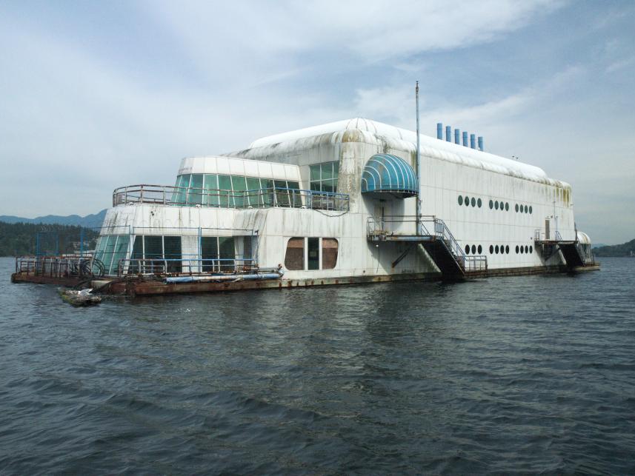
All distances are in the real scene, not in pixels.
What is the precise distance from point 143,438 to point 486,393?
7364mm

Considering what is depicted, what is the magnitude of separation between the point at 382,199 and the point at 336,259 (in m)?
6.83

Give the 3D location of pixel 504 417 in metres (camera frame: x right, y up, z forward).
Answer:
(3.67, -3.52, 10.48)

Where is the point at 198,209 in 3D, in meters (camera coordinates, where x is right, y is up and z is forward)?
(-7.55, 1.84, 33.48)

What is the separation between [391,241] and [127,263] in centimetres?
1926

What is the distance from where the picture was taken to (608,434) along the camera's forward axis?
9766 millimetres

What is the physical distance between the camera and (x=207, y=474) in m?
7.98

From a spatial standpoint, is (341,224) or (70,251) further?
(70,251)

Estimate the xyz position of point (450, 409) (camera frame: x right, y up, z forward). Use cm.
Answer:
(270, -351, 1090)

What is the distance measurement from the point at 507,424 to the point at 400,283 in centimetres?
3037

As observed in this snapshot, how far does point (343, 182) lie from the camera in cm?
3854

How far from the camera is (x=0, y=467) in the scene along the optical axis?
26.8 feet

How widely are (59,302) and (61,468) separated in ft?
69.6

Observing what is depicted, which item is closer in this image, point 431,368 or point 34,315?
point 431,368

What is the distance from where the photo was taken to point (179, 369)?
1360cm

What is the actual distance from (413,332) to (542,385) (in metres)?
6.73

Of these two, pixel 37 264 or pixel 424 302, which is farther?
pixel 37 264

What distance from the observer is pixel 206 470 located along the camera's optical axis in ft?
26.6

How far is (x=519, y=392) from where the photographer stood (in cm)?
1212

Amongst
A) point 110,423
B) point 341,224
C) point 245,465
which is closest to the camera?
point 245,465

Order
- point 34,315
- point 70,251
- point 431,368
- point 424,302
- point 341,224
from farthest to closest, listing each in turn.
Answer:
point 70,251
point 341,224
point 424,302
point 34,315
point 431,368

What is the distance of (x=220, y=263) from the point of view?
33.8m

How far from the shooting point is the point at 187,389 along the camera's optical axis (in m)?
12.0
